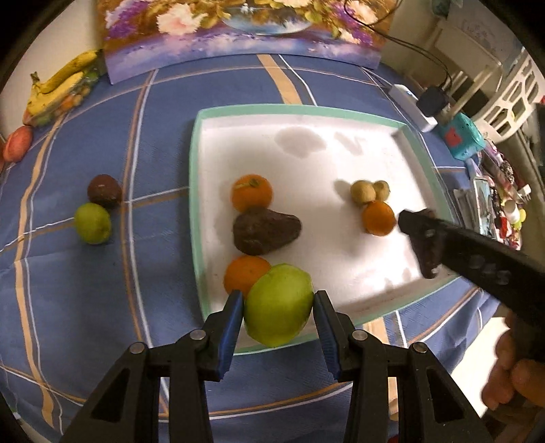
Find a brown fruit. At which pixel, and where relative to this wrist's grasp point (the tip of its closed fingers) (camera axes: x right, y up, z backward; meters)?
(104, 191), offset (-0.165, 0.081, -0.017)

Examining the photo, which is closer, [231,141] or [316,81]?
[231,141]

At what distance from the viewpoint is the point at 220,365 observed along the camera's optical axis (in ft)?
0.21

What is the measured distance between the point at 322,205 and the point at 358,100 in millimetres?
226

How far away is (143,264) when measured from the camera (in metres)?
0.16

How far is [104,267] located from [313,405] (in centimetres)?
23.2

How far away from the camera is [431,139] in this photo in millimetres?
289

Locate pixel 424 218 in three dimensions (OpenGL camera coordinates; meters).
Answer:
(0.107, 0.015, -0.122)

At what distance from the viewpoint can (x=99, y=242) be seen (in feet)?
0.47

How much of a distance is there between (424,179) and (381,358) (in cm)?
27.3

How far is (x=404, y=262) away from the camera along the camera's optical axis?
0.20 metres

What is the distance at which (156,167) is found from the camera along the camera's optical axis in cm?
18.6

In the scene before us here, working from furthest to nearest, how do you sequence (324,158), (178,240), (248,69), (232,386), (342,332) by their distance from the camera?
1. (248,69)
2. (324,158)
3. (178,240)
4. (232,386)
5. (342,332)

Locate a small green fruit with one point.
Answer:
(93,223)

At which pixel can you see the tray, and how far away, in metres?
[358, 114], 0.220 metres

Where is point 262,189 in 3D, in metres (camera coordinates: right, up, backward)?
(-0.010, 0.039, -0.163)

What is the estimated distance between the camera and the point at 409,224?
0.13 metres

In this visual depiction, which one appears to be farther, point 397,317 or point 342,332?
point 397,317

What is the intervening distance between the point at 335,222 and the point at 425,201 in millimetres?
158

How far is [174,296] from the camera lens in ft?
0.51
